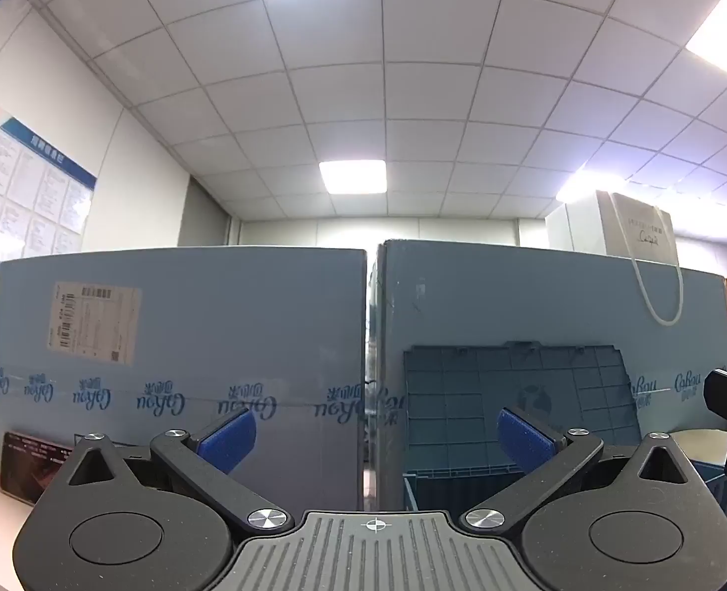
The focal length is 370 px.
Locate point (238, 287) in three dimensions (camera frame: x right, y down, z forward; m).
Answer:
(-0.113, -0.009, 0.323)

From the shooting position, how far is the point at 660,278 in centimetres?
31.5

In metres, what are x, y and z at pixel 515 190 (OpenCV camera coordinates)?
(1.547, -1.103, 3.503)

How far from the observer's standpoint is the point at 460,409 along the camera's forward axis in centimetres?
26.1

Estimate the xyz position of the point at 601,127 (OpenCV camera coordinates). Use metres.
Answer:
(1.835, -1.360, 2.254)

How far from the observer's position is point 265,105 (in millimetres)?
2346

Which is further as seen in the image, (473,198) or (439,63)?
(473,198)

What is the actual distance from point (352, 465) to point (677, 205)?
15.748 feet

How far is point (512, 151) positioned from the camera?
2.827m

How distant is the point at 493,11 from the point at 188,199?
301.5 cm

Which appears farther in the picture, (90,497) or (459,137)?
(459,137)

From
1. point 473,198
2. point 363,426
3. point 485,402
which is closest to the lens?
point 485,402

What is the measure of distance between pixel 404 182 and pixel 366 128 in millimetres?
960

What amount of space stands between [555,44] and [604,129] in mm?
1061

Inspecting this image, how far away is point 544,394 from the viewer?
0.873ft

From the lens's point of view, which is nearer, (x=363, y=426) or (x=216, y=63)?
(x=363, y=426)

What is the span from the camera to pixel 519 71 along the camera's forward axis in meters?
1.889

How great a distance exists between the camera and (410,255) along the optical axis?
1.018 ft

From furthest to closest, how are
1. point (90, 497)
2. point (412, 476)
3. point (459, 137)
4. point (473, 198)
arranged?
point (473, 198)
point (459, 137)
point (412, 476)
point (90, 497)

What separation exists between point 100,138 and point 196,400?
2.586 m

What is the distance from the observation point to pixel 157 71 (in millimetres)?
1826

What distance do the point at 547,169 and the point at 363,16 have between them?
225.7cm

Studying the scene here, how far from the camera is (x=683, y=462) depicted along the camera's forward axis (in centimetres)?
5.8
